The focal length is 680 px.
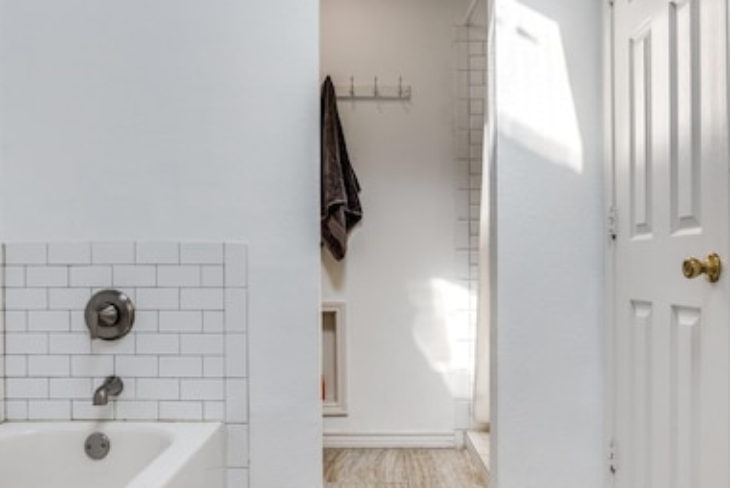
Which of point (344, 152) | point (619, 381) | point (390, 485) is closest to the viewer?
point (619, 381)

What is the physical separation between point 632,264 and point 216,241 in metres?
1.30

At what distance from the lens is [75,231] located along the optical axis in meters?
2.26

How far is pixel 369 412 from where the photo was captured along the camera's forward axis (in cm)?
329

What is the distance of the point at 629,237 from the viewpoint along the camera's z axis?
1994mm

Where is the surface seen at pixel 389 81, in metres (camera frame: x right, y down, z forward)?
(0.12, -0.80, 3.37)

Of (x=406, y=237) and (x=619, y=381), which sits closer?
(x=619, y=381)

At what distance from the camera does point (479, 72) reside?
3.36 m

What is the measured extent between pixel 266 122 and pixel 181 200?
1.25 ft

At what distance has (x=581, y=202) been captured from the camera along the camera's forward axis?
7.18ft

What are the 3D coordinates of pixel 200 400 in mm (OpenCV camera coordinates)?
(-537, 513, 2221)

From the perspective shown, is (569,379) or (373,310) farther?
(373,310)

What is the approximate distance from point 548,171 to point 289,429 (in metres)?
1.19

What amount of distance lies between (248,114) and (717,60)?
138 cm

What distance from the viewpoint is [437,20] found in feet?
11.1

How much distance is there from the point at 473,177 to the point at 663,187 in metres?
1.61

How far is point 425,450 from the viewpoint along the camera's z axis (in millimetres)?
3236

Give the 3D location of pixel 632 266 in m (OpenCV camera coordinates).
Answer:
(0.78, 0.06, 1.96)

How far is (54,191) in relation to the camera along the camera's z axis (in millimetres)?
2259

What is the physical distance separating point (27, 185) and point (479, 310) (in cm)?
193

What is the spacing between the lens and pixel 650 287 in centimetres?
184

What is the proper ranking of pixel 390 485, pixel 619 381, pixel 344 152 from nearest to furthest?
pixel 619 381 → pixel 390 485 → pixel 344 152

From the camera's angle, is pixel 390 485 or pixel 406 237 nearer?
pixel 390 485
